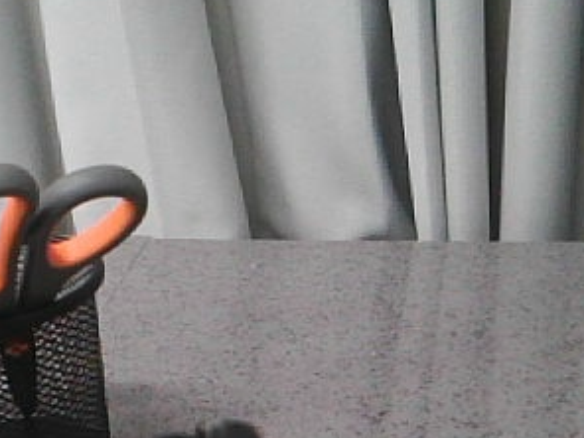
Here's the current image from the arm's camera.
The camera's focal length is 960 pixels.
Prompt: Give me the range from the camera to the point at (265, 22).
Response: Roughly 64.4 cm.

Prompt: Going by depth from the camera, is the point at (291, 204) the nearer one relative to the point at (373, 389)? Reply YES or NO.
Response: NO.

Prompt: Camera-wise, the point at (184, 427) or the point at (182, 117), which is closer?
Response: The point at (184, 427).

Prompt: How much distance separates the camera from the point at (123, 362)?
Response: Roughly 50.5 cm.

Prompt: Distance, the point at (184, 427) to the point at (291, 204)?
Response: Roughly 27.1 cm.

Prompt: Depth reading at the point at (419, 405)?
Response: Roughly 46.1 cm.

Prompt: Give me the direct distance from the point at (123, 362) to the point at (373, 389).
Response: Roughly 13.3 cm.

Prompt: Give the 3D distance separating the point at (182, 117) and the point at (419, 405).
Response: Roughly 26.7 cm.

